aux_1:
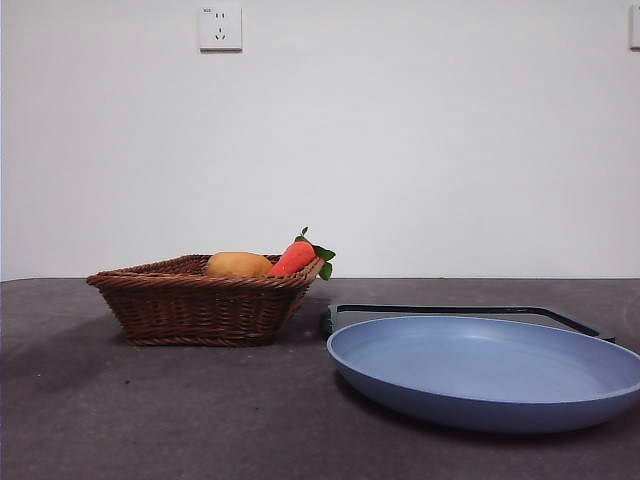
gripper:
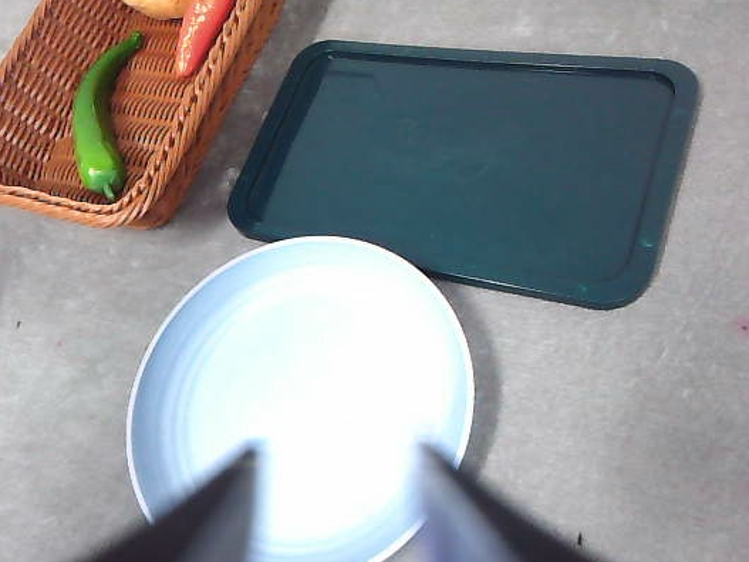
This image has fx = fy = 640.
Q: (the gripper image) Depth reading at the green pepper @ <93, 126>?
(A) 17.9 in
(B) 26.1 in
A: A
